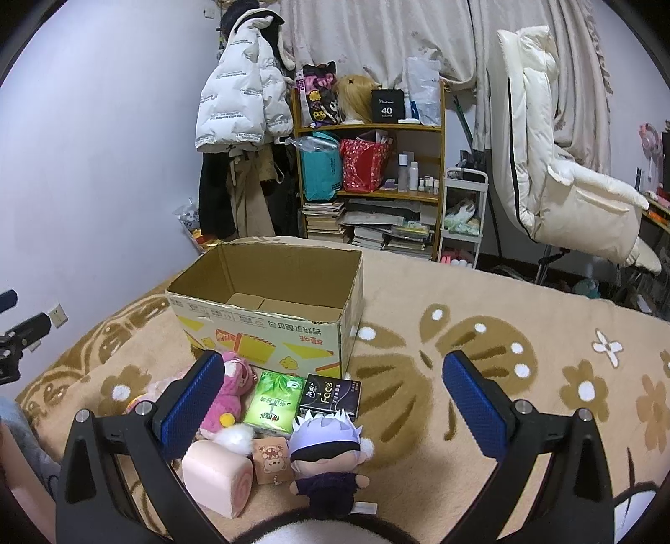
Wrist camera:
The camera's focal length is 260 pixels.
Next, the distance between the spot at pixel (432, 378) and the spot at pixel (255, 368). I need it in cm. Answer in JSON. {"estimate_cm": 23}
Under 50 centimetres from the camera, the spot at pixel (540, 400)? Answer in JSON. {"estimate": true}
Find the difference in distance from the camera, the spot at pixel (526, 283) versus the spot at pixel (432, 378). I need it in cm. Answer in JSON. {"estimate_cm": 17}
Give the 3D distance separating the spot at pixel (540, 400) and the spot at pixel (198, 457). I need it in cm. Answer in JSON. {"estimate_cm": 39}
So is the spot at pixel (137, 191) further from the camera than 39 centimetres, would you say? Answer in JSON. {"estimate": true}
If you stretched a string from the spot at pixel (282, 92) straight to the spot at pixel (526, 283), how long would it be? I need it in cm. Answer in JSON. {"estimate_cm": 117}
